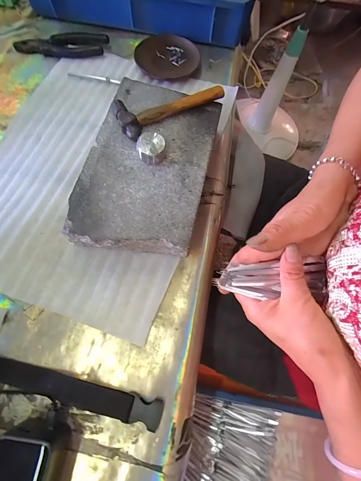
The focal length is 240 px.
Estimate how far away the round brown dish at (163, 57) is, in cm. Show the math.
Opposite edges: (133, 56), (200, 56)
True size parallel to the image plane ~ 12.1 cm
Size in the image = 200 - 133 = 67 px
Depth = focal length * true size / size in the image = 240 * 12.1 / 67 = 43.3 cm
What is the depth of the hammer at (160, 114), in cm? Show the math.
Opposite edges: (115, 112), (223, 97)
True size parallel to the image plane ~ 14.8 cm
Size in the image = sqrt((223 - 115)**2 + (112 - 97)**2) = 109 px
Depth = focal length * true size / size in the image = 240 * 14.8 / 109 = 32.6 cm
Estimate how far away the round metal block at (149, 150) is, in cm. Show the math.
Opposite edges: (150, 132), (150, 164)
True size parallel to the image plane ~ 4.0 cm
Size in the image = 164 - 132 = 32 px
Depth = focal length * true size / size in the image = 240 * 4.0 / 32 = 30.0 cm
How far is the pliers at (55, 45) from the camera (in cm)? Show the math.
Opposite edges: (13, 43), (108, 43)
True size parallel to the image plane ~ 17.5 cm
Size in the image = 108 - 13 = 95 px
Depth = focal length * true size / size in the image = 240 * 17.5 / 95 = 44.2 cm
